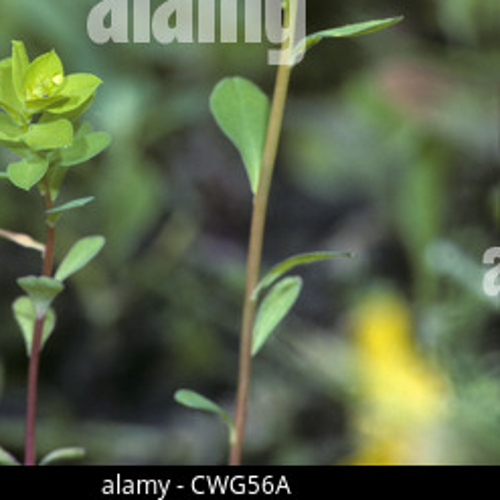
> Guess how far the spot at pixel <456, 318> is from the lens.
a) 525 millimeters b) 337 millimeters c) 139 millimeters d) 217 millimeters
b
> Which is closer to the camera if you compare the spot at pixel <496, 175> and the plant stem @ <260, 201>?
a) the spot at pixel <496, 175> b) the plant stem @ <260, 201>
b
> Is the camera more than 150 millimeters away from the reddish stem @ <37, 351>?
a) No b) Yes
b
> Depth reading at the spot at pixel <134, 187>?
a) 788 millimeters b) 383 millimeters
b
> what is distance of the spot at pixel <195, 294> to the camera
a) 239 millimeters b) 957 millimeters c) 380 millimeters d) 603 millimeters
c
